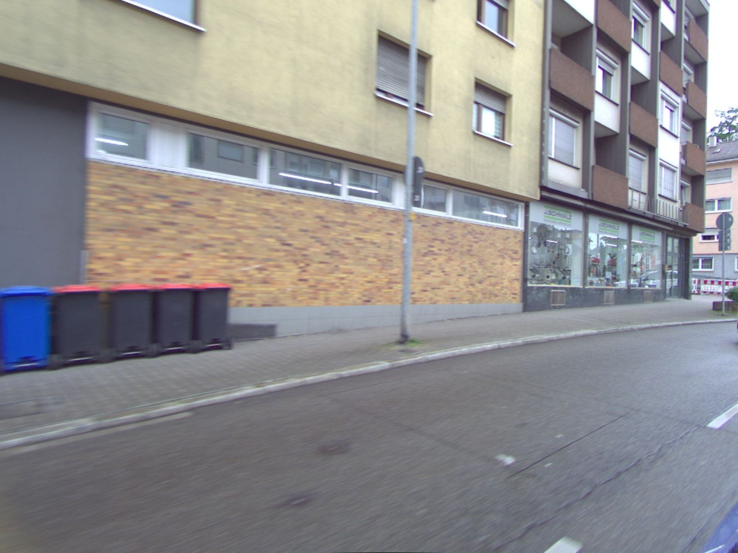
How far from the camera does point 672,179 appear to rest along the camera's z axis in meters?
20.4

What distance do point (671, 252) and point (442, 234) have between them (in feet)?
54.9

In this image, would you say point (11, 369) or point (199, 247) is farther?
point (199, 247)

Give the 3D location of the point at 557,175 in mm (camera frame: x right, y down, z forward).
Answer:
(6026, -3093, 14356)

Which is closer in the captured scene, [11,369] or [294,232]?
[11,369]

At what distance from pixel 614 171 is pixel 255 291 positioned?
13.9 meters

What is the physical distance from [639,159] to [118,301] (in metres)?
19.8

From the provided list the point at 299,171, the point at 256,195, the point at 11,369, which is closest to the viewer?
the point at 11,369

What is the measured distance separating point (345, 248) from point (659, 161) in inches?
644

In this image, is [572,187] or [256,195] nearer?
[256,195]

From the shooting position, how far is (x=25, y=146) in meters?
6.49

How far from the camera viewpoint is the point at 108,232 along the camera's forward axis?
7100 mm

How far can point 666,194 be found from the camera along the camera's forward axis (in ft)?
64.0

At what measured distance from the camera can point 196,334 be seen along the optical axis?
7530 mm

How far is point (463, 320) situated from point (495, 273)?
88.1 inches

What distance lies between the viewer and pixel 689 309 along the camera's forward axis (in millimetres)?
15947

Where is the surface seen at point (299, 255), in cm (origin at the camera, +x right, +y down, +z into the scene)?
(-137, -40, 909)

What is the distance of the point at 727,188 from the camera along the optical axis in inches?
1663

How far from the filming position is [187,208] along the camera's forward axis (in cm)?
778

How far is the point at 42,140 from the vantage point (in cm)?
663

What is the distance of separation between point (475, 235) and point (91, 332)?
920 cm

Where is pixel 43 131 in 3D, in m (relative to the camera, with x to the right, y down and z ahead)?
(-4.57, -1.97, 6.62)

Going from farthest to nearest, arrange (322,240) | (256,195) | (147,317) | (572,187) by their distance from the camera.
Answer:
(572,187)
(322,240)
(256,195)
(147,317)
